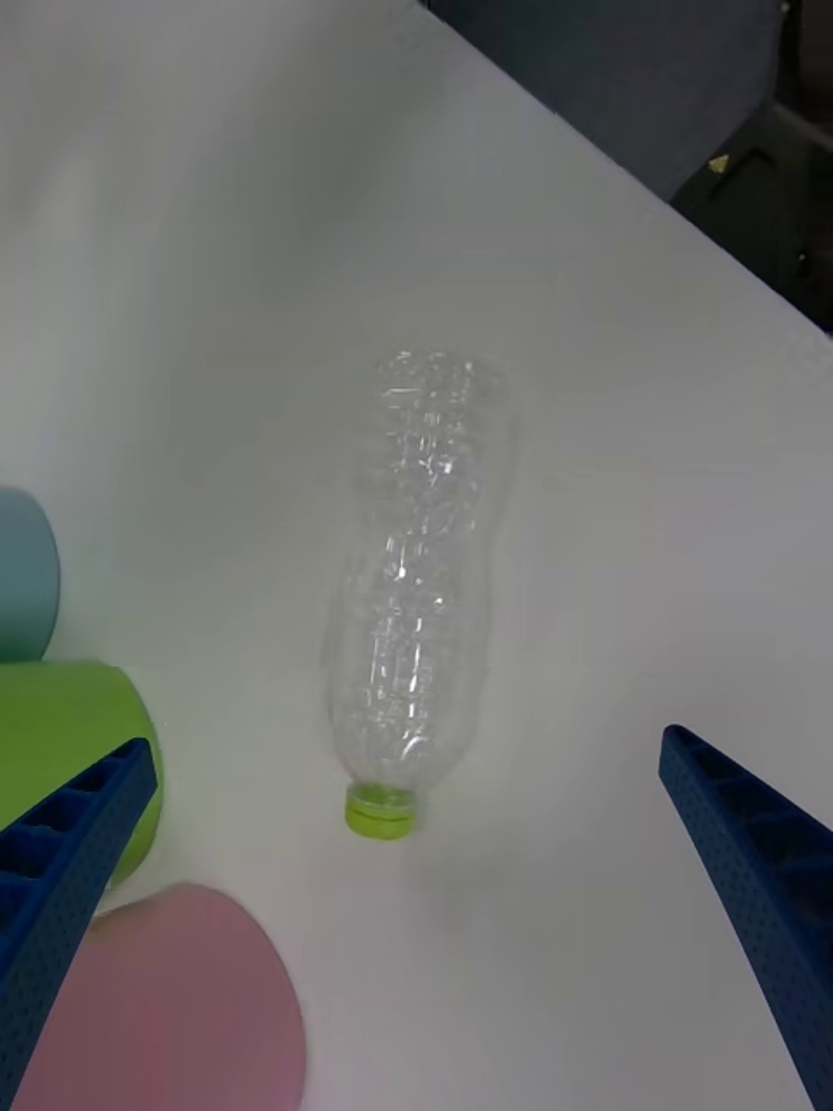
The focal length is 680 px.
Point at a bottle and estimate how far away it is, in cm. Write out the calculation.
Position in the image: (408, 631)
Edge pixels: (387, 840), (439, 355)
Apparent size = sqrt((439 - 387)**2 + (840 - 355)**2) = 488 px
True size ~ 22.0 cm
Depth = focal length * true size / apparent size = 680 * 22.0 / 488 = 30.7 cm
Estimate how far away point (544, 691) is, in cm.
29.5
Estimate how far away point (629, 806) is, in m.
0.27
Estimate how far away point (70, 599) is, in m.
0.47
